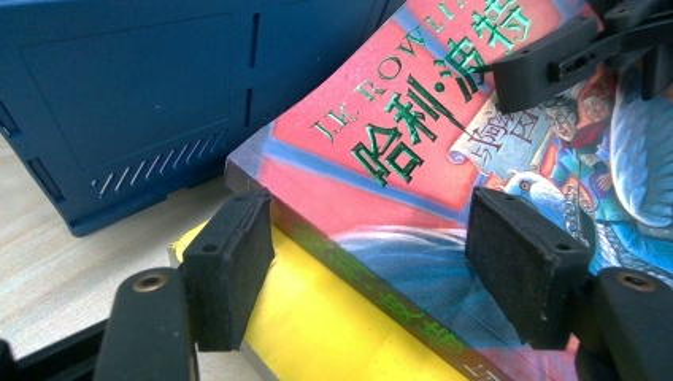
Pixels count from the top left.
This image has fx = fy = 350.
How far off is the yellow book located at [334, 326] from the surface at [143, 194]?
Answer:
Looks like 11.3 centimeters.
please estimate depth for the surface at [491, 262]
Answer:
The camera is 8.1 centimeters from the surface at [491, 262].
how far is it the blue file rack located at [119, 96] to the surface at [126, 83]
Answer:
roughly 0.5 centimeters
Find the distance between the yellow book located at [334, 326] and the camera.
Answer:
9.8 centimeters, roughly.
